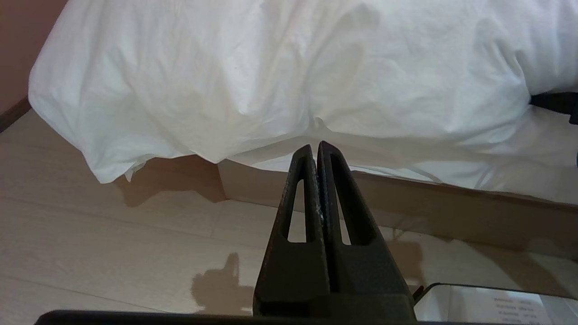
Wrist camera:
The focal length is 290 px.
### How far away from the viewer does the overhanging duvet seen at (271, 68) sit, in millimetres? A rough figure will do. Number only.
384

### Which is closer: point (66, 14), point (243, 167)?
point (66, 14)

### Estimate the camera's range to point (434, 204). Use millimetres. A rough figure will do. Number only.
696

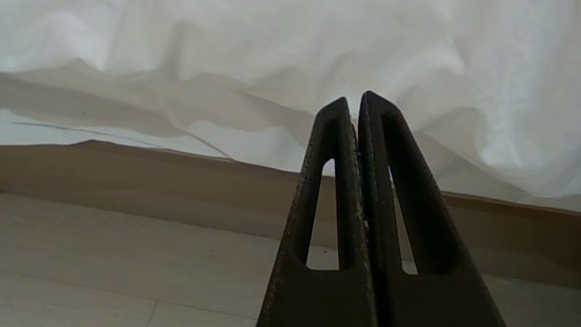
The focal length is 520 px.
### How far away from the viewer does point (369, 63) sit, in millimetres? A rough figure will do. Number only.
341

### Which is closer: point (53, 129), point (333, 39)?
point (333, 39)

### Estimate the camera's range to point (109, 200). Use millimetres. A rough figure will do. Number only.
829

